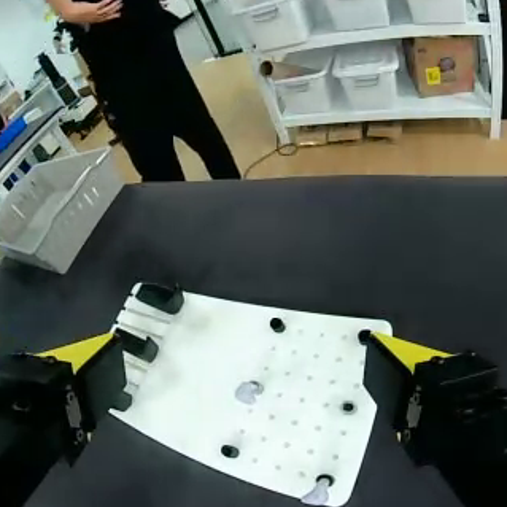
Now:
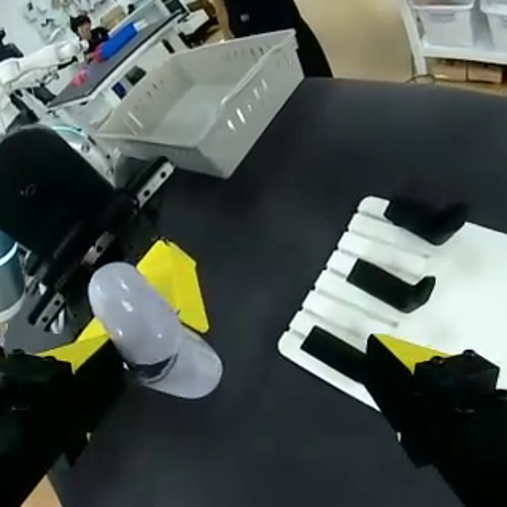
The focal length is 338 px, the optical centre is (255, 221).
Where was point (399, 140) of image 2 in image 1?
[171, 234]
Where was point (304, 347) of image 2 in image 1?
hidden
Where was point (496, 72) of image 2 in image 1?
[356, 129]
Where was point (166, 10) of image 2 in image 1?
[58, 96]
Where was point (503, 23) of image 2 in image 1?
[355, 83]
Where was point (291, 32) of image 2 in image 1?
[109, 148]
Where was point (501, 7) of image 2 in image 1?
[353, 68]
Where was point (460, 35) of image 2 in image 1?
[317, 102]
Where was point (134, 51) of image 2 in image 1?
[23, 145]
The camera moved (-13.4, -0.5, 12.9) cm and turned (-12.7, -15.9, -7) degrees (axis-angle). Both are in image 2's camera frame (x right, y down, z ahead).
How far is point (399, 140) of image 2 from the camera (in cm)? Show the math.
In image 1: (171, 234)
Lens distortion: too large to triangulate
Depth: about 32.4 cm
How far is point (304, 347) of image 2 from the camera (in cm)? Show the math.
In image 1: hidden, so can't triangulate
Depth: about 22.2 cm
